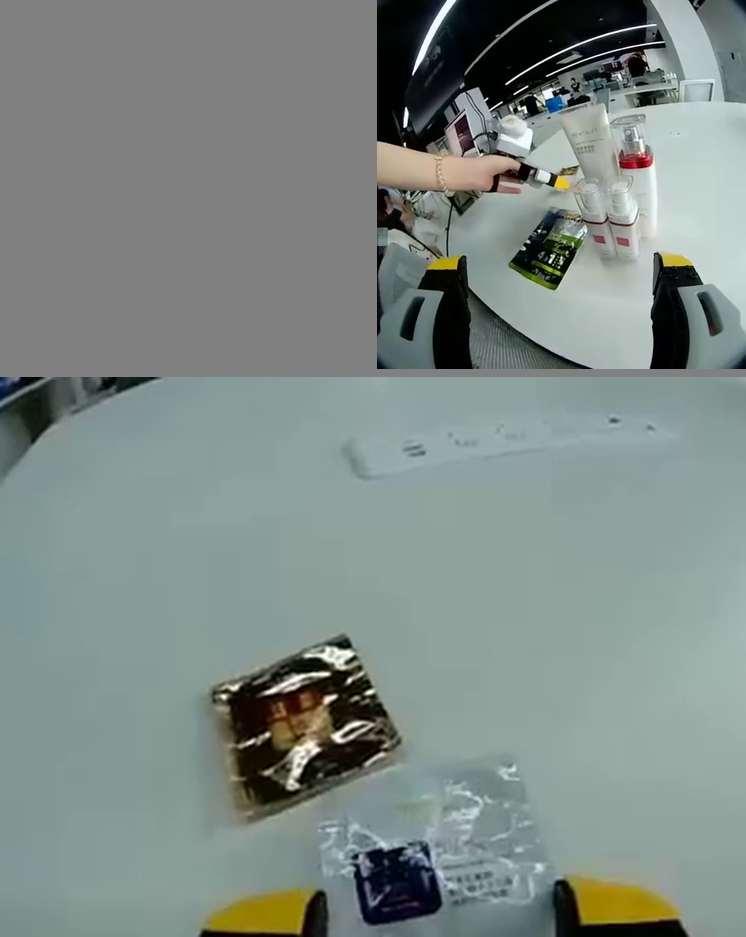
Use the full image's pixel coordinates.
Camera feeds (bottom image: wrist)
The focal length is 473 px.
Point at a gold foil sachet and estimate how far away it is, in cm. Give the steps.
Location: (301, 723)
Endpoints: (227, 756), (377, 693)
Size in the image = √((377 - 227)² + (756 - 693)²) = 163 px
Physical size ≈ 6.3 cm
Distance = focal length · physical size / size in the image = 473 · 6.3 / 163 = 18.3 cm
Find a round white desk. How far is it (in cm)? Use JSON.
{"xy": [648, 626], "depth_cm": 20.6}
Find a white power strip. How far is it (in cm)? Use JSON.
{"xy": [507, 441], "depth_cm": 33.1}
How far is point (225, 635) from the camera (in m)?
0.205
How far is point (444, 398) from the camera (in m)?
0.398
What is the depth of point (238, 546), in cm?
24.9
